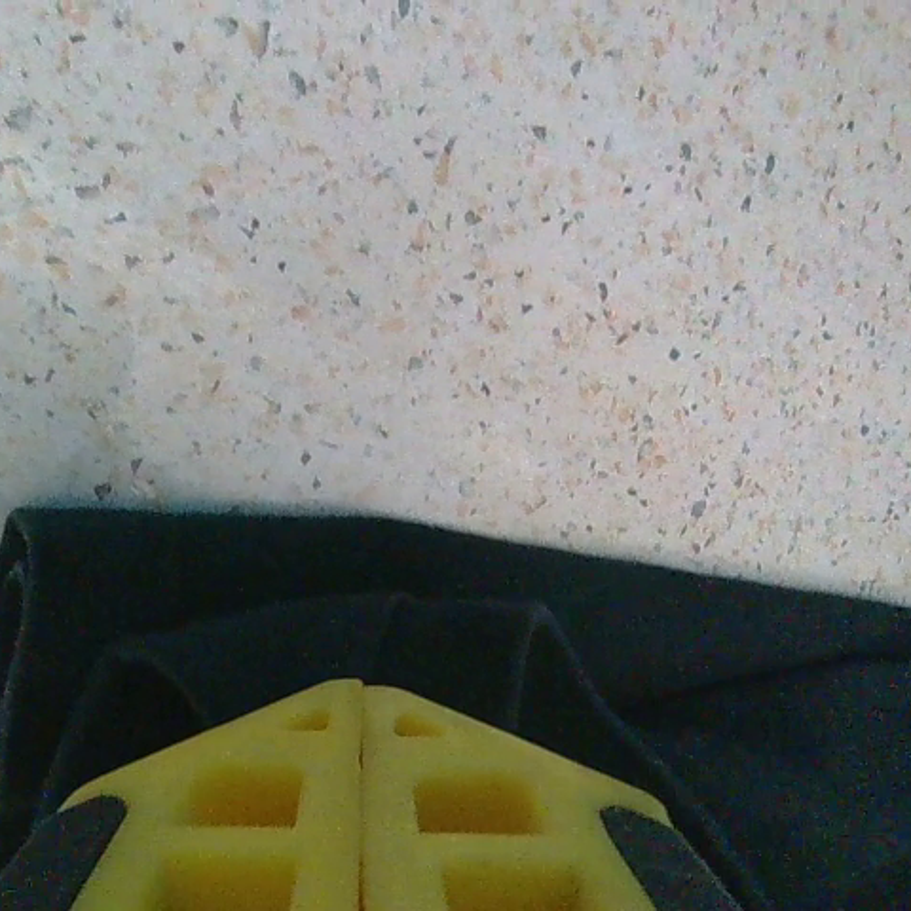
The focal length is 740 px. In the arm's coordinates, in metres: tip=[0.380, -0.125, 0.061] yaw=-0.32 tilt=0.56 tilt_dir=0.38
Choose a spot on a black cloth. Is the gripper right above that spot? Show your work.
Black cloth: pixel (788, 720)
Spot straight below the gripper: (294, 657)
Error right in the picture ~ 0.136 m
Error up in the picture ~ -0.044 m
Picture right, in the arm's axes = (cos(yaw), sin(yaw)) = (cos(-0.32), sin(-0.32)) = (0.949, -0.315)
Picture up, in the arm's axes = (-sin(yaw), cos(yaw)) = (0.315, 0.949)
Move = error right * picture right + error up * picture up = 0.136 * (0.949, -0.315) + (-0.044) * (0.315, 0.949) = (0.115, -0.085) m
New position = tip + move = (0.380, -0.125) + (0.115, -0.085) = (0.495, -0.210) m
Distance to move = sqrt(0.115**2 + (-0.085)**2) = 0.143 m
Lined up (within 0.02 m)? 0.143 >= 0.02, so no
